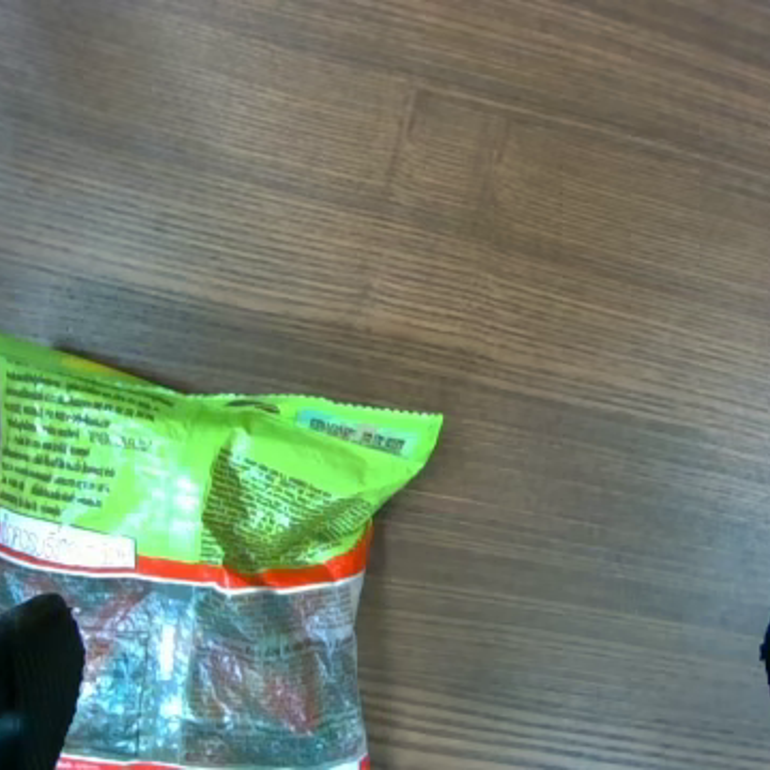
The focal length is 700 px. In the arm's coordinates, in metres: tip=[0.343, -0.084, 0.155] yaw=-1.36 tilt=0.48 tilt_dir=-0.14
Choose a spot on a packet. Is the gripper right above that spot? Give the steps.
Packet: at (185, 510)
Going straight down, the gripper lands at: (352, 484)
Offset right in the picture ~ -0.051 m
Offset up in the picture ~ -0.005 m
Picture right, in the arm's axes = (cos(yaw), sin(yaw)) = (cos(-1.36), sin(-1.36)) = (0.209, -0.978)
Picture up, in the arm's axes = (-sin(yaw), cos(yaw)) = (0.978, 0.209)
Move = offset right * picture right + offset up * picture up = -0.051 * (0.209, -0.978) + (-0.005) * (0.978, 0.209) = (-0.016, 0.049) m
New position = tip + move = (0.343, -0.084) + (-0.016, 0.049) = (0.327, -0.035) m
Distance to move = sqrt((-0.016)**2 + 0.049**2) = 0.052 m
Lined up (within 0.02 m)? 0.052 >= 0.02, so no
